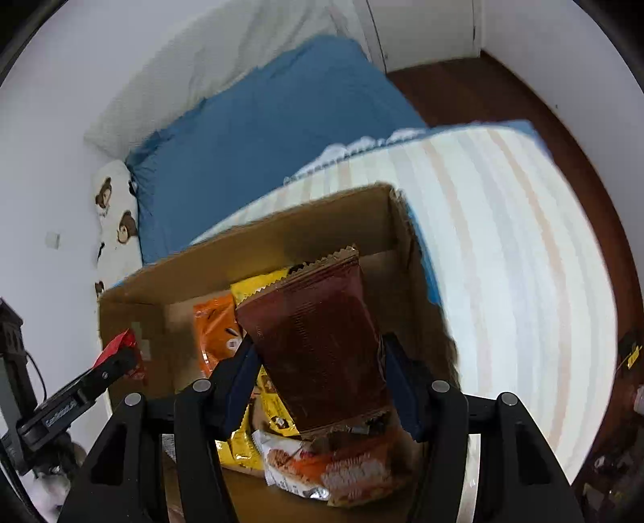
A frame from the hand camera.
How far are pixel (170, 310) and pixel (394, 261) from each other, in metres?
0.352m
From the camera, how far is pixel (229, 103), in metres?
Maybe 0.792m.
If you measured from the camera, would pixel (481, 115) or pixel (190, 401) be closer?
The closer one is pixel (190, 401).
